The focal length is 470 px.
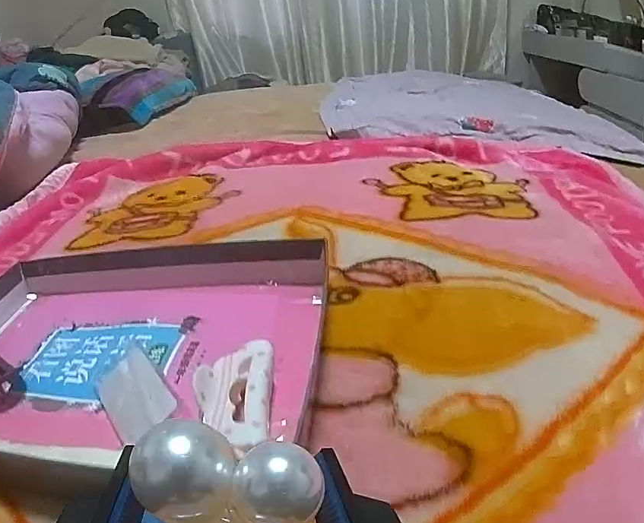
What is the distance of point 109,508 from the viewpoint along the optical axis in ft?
0.252

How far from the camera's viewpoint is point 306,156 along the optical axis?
0.694 m

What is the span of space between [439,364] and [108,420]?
8.10 inches

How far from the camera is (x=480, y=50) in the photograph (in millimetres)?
2550

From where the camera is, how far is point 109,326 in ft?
1.097

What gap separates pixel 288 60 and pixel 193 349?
259.0cm

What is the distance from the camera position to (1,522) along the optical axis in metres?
0.171

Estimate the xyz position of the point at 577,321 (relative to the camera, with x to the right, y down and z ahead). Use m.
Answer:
(0.194, 0.035, 0.311)

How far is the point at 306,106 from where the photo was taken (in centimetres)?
118.0

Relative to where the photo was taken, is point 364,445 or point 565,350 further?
point 565,350

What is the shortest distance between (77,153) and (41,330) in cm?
88.1

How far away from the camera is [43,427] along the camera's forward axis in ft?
0.773

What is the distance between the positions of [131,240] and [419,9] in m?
2.575

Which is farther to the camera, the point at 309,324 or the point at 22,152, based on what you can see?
the point at 22,152

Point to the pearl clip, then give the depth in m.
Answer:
(226,477), 0.086 m

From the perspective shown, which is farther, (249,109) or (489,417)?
(249,109)

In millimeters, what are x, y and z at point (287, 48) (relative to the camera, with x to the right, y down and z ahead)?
(-145, -1256, 2537)

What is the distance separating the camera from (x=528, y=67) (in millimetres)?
2621
